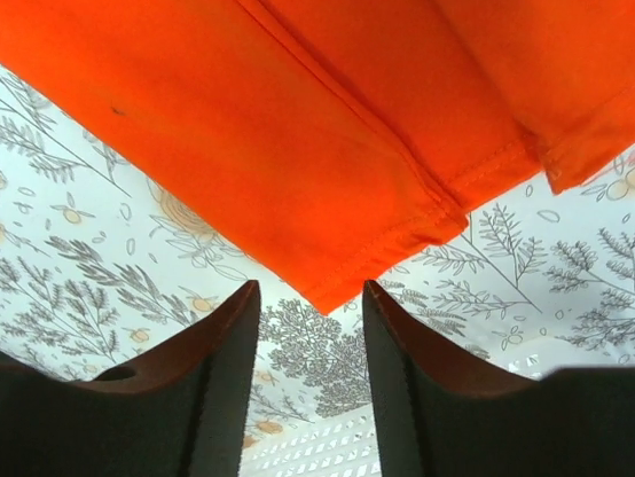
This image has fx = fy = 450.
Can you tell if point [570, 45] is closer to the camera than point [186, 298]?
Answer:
yes
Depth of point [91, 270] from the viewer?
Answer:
27.1 centimeters
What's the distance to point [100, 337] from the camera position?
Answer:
31.2 centimeters
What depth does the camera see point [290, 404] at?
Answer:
33.5 centimeters
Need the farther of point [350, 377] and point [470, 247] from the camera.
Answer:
point [350, 377]
